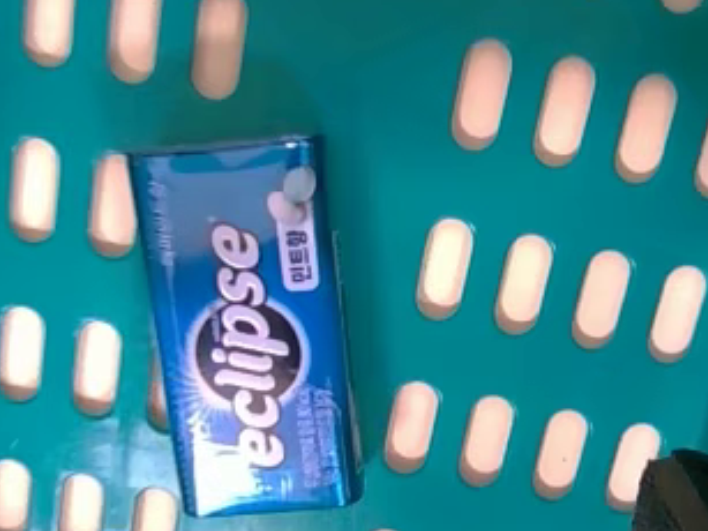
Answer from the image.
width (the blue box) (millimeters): 37
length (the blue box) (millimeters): 74
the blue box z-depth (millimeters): 174
